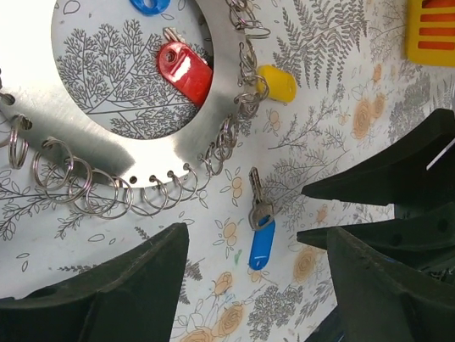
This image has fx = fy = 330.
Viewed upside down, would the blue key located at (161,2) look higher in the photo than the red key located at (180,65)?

no

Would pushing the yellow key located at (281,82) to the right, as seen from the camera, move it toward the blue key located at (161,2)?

no

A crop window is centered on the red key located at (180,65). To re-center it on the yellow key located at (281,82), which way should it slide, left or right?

right

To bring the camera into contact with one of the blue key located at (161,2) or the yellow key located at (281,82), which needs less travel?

the blue key

